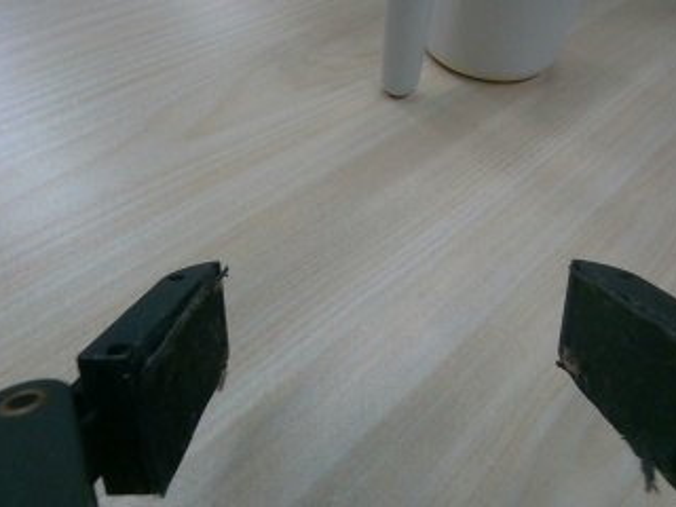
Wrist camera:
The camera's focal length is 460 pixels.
The depth of point <590, 235> is 162 millimeters.
The image puts point <611, 271> at a depth of 87 millimeters.
The direct distance between point <552, 442> and point <290, 282> works out to 87 millimeters.
Along the camera's viewing axis, point <290, 248> is 155 millimeters out.
Measured from the camera, point <674, 269> is 153 millimeters away.
Of point <552, 442> and point <440, 201>, the camera is farther from point <440, 201>.
